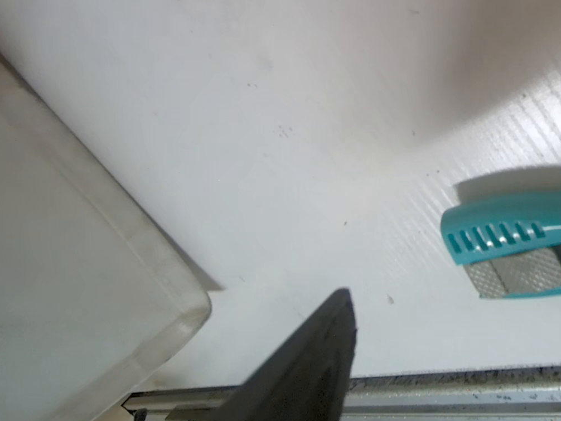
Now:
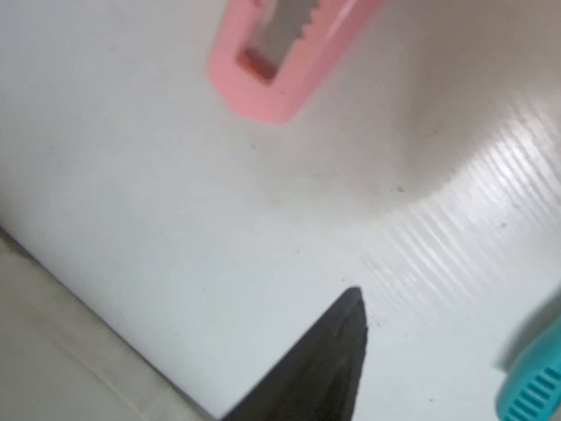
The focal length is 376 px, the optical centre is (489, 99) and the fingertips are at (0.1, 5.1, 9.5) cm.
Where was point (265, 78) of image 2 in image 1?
out of view
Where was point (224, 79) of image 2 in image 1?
out of view
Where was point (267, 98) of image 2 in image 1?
out of view
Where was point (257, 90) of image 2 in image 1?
out of view
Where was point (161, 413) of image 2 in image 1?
[146, 246]
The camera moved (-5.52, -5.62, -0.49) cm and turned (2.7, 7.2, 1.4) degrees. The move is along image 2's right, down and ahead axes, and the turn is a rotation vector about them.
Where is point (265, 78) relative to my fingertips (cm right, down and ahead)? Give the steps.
Same point in image 1: out of view, so can't triangulate
Depth ≈ 9.3 cm
Right of the camera = (x − centre x) × depth / focal length = (265 − 489) × 9.3 / 376 = -5.5 cm
Down from the camera = (y − centre y) × depth / focal length = (78 − 99) × 9.3 / 376 = -0.5 cm
From the fingertips = (right, down, depth) − fingertips = (-5.5, -0.5, 9.3) − (0.1, 5.1, 9.5) = (-5.6, -5.6, -0.2) cm
Between the fingers? no
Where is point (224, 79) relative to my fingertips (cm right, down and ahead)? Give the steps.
Same point in image 1: out of view, so can't triangulate
Depth ≈ 9.4 cm
Right of the camera = (x − centre x) × depth / focal length = (224 − 489) × 9.4 / 376 = -6.6 cm
Down from the camera = (y − centre y) × depth / focal length = (79 − 99) × 9.4 / 376 = -0.5 cm
From the fingertips = (right, down, depth) − fingertips = (-6.6, -0.5, 9.4) − (0.1, 5.1, 9.5) = (-6.7, -5.6, -0.1) cm
Between the fingers? no
